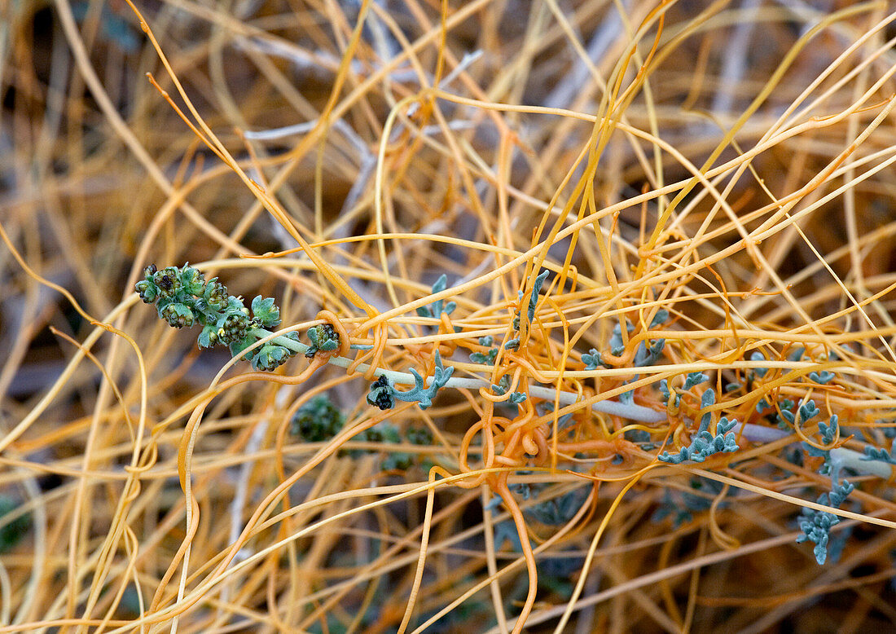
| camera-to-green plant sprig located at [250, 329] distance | 129 millimetres |
